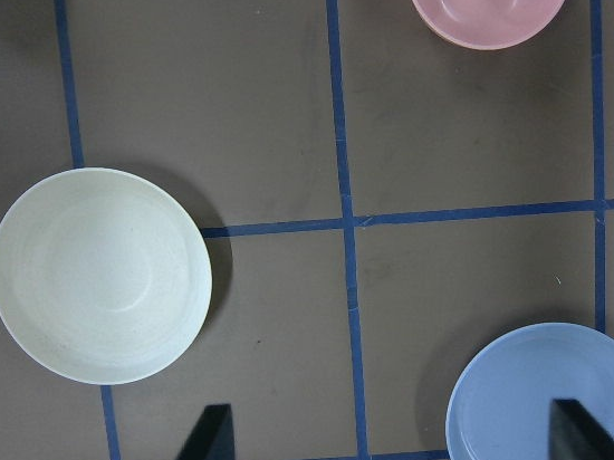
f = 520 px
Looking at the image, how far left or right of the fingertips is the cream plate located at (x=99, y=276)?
Left: 9.8 inches
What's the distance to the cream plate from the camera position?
Around 19.2 inches
